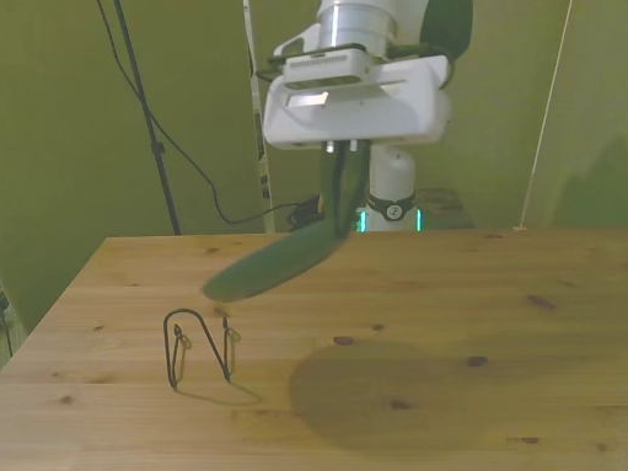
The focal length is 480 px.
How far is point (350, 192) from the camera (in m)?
0.50
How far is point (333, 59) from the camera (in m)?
0.48
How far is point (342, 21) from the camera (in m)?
0.47
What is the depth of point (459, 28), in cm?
54.2
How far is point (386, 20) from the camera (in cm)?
47.8
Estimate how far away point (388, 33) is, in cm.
48.2
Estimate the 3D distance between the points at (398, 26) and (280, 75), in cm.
15.2
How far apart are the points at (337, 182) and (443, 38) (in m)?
0.22
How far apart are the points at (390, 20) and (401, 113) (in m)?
0.11
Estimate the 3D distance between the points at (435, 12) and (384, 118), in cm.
17.1
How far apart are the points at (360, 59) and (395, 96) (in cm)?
5.7
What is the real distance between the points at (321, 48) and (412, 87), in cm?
10.3
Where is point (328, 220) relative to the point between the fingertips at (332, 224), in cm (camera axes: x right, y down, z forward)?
-0.4, -0.3, -1.0
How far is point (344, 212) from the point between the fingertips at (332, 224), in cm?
1.8
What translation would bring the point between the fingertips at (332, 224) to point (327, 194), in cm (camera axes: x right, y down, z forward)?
-0.5, -3.0, -0.7
